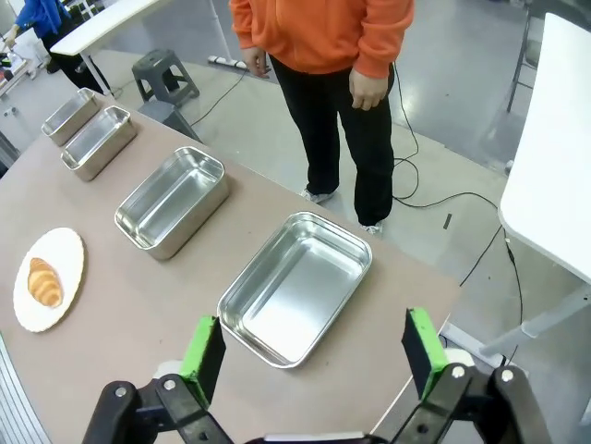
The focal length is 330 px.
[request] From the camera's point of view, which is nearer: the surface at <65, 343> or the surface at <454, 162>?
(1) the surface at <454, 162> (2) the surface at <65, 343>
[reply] (2)
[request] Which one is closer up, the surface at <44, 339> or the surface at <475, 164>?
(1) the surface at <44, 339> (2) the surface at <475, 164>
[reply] (1)
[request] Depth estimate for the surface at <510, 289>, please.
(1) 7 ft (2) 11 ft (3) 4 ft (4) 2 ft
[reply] (3)
